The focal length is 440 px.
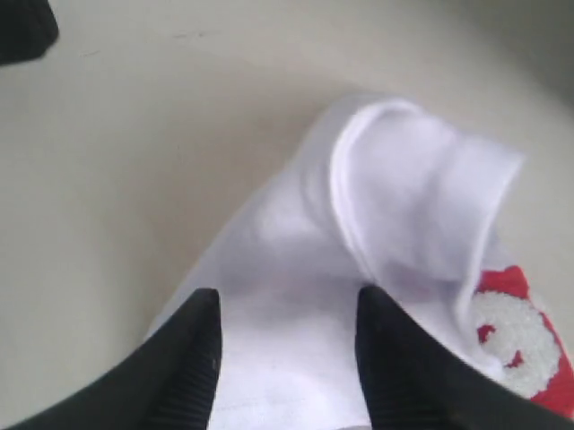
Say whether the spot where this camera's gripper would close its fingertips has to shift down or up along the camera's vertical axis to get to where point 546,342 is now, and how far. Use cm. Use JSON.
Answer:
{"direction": "down", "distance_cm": 3.6}

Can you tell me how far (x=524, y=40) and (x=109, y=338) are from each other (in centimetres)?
34.8

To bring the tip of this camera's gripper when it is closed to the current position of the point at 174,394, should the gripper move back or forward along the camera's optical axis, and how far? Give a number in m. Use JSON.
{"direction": "back", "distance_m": 0.042}

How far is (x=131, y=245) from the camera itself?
1.121 feet

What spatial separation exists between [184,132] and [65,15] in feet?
0.936

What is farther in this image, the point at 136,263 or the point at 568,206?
the point at 136,263

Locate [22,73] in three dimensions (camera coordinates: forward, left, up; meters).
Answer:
(0.510, 0.300, 0.143)

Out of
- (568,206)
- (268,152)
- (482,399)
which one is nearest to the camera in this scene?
(482,399)

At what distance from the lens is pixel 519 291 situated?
9.01 inches

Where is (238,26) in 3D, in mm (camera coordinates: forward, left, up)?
(411, 44, 159)

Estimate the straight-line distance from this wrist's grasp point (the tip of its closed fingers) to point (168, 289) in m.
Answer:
0.212

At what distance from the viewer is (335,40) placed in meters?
0.359

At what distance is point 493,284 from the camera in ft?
0.768

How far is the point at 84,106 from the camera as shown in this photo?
441mm

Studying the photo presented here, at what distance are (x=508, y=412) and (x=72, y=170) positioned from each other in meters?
0.413

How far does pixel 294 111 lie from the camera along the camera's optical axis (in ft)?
1.118

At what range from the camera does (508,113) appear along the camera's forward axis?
278 millimetres

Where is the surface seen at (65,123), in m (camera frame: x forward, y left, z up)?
(0.440, 0.217, 0.074)

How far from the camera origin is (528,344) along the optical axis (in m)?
0.215

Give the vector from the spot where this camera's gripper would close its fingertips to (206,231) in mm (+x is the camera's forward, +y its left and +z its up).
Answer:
(201, 59, 9)

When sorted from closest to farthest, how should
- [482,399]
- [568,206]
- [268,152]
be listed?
[482,399], [568,206], [268,152]

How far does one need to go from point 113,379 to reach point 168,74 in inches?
14.90

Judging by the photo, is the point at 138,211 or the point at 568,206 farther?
the point at 138,211

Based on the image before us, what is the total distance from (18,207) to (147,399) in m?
0.409

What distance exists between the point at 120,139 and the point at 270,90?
14.6 centimetres

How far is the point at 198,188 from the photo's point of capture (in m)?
0.342

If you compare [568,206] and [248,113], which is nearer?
[568,206]
